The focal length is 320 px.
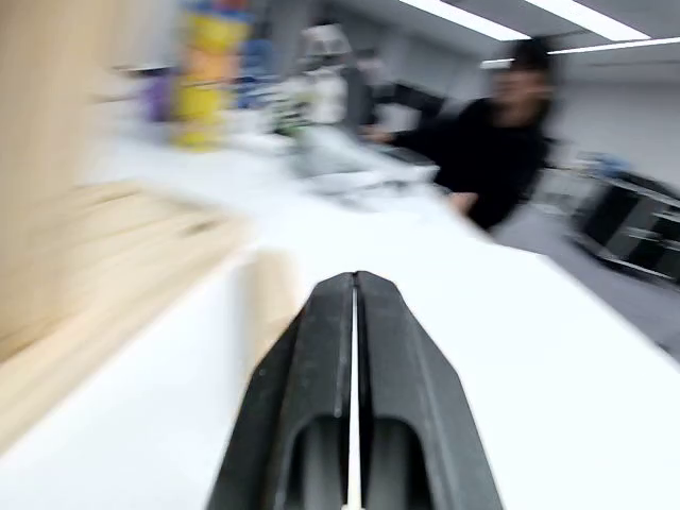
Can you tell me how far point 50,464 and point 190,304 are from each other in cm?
11.6

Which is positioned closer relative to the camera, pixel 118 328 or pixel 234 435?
pixel 234 435

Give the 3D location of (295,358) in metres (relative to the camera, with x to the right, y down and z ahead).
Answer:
(-0.009, 0.017, 0.061)

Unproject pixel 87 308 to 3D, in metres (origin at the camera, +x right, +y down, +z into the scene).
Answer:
(-0.139, 0.020, 0.176)

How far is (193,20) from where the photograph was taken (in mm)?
477

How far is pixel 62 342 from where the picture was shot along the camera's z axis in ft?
0.510

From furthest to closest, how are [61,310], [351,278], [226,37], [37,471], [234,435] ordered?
[226,37]
[61,310]
[37,471]
[351,278]
[234,435]

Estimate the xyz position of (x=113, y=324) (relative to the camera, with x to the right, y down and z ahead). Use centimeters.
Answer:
(-12.7, 2.9, 17.8)

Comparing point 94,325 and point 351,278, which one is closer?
point 351,278

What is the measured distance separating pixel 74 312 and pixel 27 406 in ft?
0.169

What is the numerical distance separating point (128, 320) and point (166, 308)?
3.1 centimetres

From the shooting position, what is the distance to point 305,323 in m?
0.068

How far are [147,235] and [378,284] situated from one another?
0.753 ft

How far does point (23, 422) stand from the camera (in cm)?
13.0

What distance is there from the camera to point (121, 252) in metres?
0.222

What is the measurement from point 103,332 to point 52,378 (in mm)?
31

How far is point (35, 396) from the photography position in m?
0.137

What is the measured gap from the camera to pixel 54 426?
13.7 centimetres

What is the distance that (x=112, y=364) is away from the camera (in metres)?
0.170

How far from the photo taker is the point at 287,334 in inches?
2.71

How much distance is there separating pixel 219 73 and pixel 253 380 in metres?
0.586

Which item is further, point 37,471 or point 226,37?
point 226,37

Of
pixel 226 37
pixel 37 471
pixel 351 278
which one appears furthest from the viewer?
pixel 226 37
